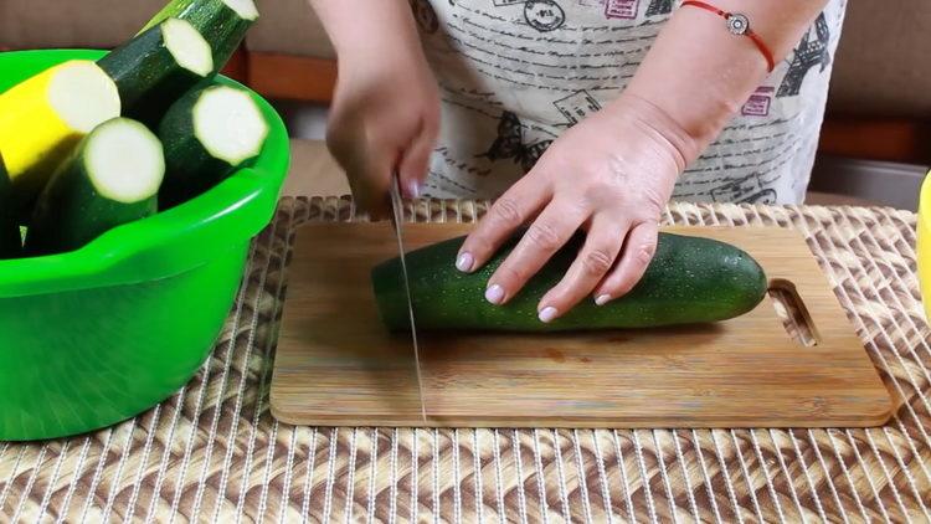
Which is closest to the camera between the point at 523,57 and the green zucchini at pixel 647,304?
[A] the green zucchini at pixel 647,304 [B] the point at 523,57
[A]
Who's closer to the camera, the cut zucchini piece at pixel 98,188 or the point at 252,425?
[A] the cut zucchini piece at pixel 98,188 [B] the point at 252,425
[A]
Which one is more in the foreground, the point at 457,106 or the wooden cutting board?
[A] the wooden cutting board [B] the point at 457,106
[A]
Let me know the depth of the kitchen knife.
[A] 265.2 centimeters [B] 89.4 centimeters [C] 456.8 centimeters [D] 154.0 centimeters
[B]
Along the viewing direction, how far away is the point at 598,252?
[A] 10.6 centimeters [B] 87.9 centimeters [C] 43.5 centimeters [D] 21.5 centimeters
[B]
Distance, the kitchen knife at pixel 406,282 to the green zucchini at pixel 647,304?
[A] 8.7 centimeters [B] 5.2 centimeters [C] 14.6 centimeters [D] 24.6 centimeters
[C]
